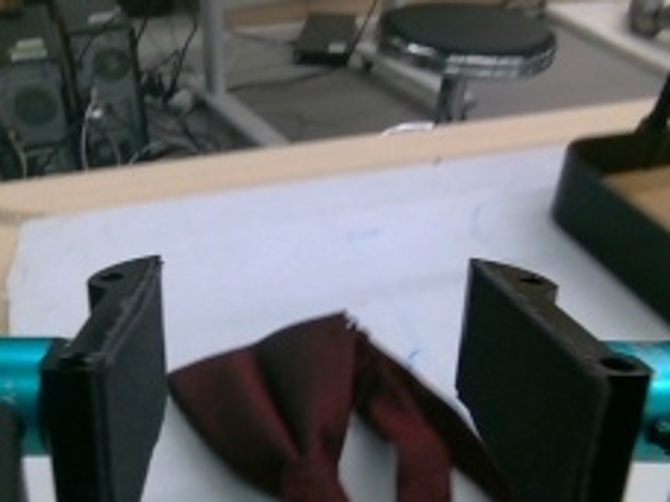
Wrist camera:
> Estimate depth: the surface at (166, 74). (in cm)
194 cm
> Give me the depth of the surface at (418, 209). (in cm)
28 cm
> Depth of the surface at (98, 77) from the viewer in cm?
143 cm
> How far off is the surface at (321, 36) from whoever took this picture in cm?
227 cm
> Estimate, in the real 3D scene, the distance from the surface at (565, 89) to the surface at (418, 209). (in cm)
204 cm
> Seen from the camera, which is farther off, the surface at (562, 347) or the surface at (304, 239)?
The surface at (304, 239)
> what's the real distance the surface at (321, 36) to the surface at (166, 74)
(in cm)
61 cm
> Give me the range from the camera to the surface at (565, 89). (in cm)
214 cm
